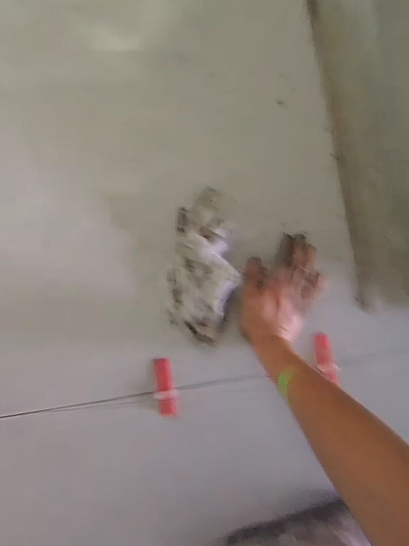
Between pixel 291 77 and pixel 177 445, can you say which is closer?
pixel 291 77

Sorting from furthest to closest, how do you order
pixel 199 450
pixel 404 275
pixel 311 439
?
pixel 199 450
pixel 404 275
pixel 311 439

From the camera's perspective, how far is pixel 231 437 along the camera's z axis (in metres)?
0.588

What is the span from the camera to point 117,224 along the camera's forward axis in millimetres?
484

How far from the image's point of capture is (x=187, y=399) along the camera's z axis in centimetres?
60.5

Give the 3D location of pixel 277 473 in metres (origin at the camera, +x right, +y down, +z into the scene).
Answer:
(0.119, 0.327, 0.559)

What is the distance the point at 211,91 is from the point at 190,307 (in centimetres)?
30.9

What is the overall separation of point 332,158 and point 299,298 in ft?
0.746

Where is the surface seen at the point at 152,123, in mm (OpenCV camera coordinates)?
(-74, -211, 475)

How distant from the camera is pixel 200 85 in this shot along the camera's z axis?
1.575 ft

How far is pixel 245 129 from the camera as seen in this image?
0.500 metres

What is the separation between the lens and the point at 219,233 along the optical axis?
18.50 inches

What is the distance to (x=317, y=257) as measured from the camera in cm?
52.6

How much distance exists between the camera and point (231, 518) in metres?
0.552

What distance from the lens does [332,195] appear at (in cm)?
53.2

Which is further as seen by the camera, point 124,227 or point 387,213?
point 387,213

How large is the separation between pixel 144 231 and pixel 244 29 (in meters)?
0.321

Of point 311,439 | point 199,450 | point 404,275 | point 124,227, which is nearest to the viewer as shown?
point 311,439

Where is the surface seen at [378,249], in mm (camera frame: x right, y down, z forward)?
(287, -39, 561)

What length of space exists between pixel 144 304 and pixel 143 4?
0.441 m

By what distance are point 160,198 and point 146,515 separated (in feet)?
1.676

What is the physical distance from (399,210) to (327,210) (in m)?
0.111
